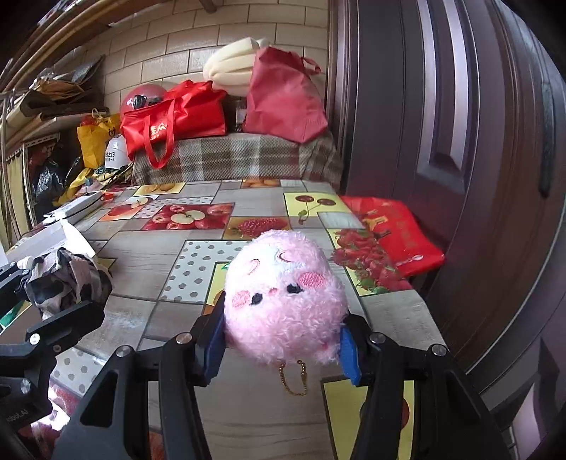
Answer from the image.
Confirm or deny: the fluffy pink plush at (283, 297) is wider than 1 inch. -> yes
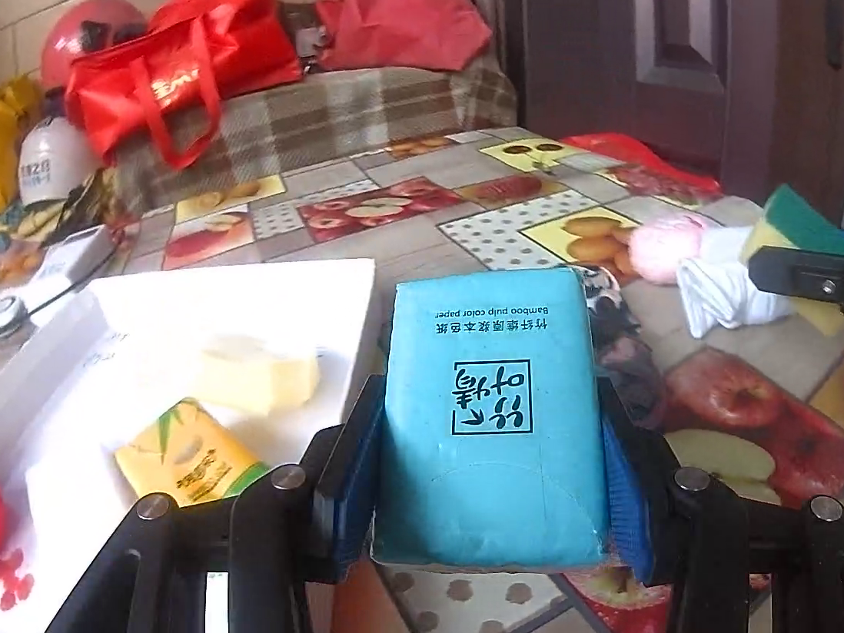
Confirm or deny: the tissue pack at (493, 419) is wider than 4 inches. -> no
